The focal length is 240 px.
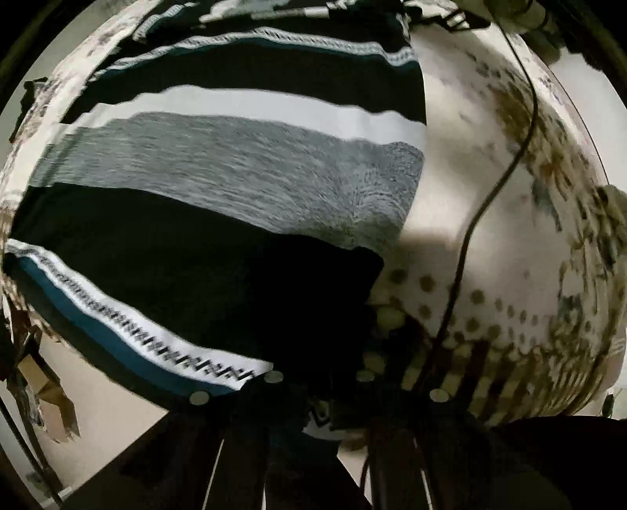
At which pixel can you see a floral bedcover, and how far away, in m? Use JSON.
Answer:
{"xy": [490, 137], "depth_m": 0.148}

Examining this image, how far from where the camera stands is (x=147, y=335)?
11.0 centimetres

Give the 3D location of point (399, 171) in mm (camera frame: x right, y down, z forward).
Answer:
(50, -56, 133)

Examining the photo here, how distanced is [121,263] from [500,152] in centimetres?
30.1

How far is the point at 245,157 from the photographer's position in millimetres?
126

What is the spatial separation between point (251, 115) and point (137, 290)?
130 millimetres

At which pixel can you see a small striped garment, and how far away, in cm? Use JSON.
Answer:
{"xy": [235, 176], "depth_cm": 12.5}

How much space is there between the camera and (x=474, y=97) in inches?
6.13

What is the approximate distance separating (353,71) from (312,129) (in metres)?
0.072

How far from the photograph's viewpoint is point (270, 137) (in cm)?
12.9

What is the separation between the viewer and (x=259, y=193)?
12.5 centimetres

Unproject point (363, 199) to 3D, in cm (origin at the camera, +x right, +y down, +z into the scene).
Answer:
(2.6, -3.5, 12.9)

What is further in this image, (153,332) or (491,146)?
(491,146)

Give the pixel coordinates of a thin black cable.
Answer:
(490, 196)

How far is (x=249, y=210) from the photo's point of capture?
4.88 inches

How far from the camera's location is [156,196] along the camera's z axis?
122 mm

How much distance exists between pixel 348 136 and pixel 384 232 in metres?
0.063

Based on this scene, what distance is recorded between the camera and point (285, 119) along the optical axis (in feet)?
0.428
